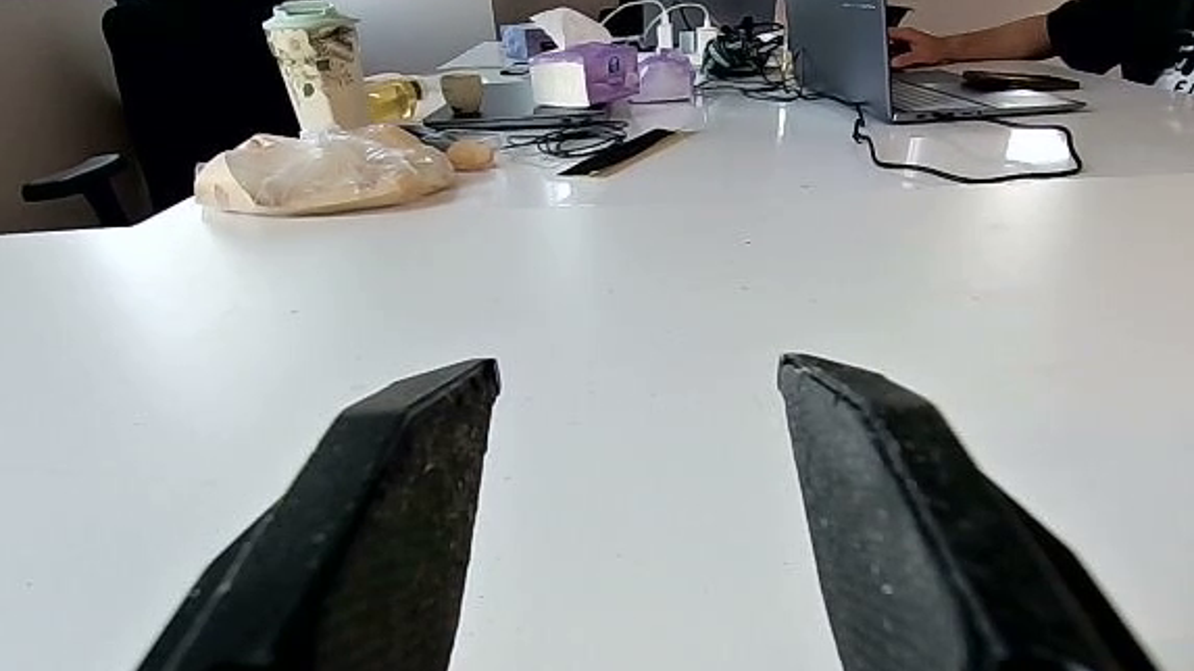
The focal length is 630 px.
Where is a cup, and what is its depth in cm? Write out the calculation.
Location: (319, 46)
Edge pixels: (279, 71), (362, 59)
Span in pixels = √((362 - 279)² + (71 - 59)²) = 84 px
Actual span ≈ 8.4 cm
Depth = focal length × actual span / span in pixels = 630 × 8.4 / 84 = 63.0 cm
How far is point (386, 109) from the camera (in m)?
0.84
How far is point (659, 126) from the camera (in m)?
0.86
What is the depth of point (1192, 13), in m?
0.89
